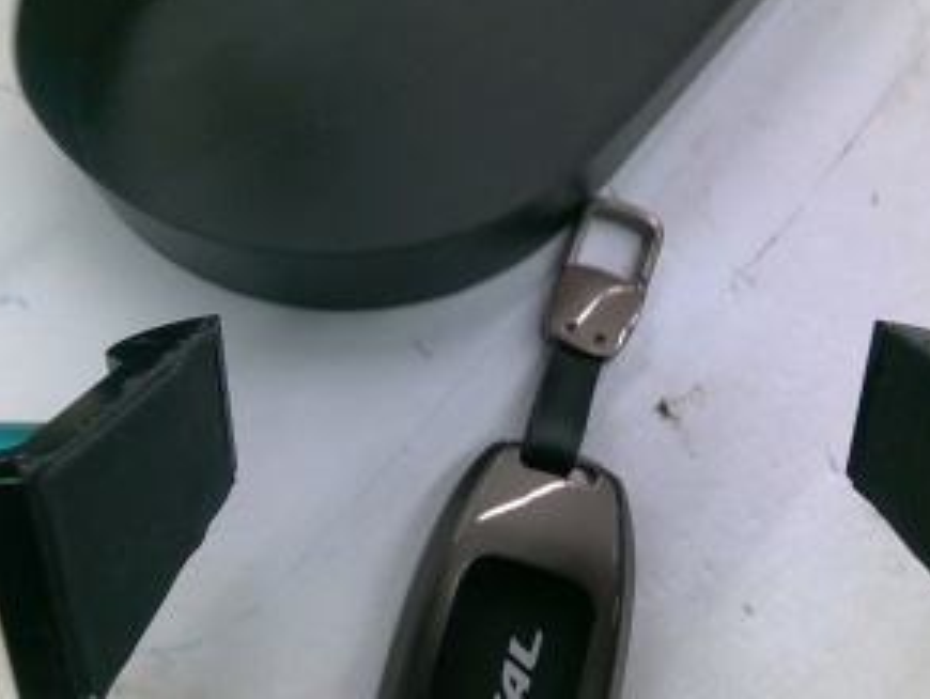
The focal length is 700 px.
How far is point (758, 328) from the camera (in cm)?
16.8
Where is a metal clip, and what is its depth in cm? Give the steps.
Location: (610, 277)
Edge pixels: (567, 263), (642, 290)
Size in pixels = sqrt((642 - 567)**2 + (290 - 263)**2) = 80 px
Physical size ~ 1.9 cm
Depth = focal length * physical size / size in pixels = 700 * 1.9 / 80 = 16.6 cm
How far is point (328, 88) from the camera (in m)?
0.186
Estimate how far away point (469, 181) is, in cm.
17.7
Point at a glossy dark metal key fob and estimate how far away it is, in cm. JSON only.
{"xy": [521, 588], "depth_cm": 12.5}
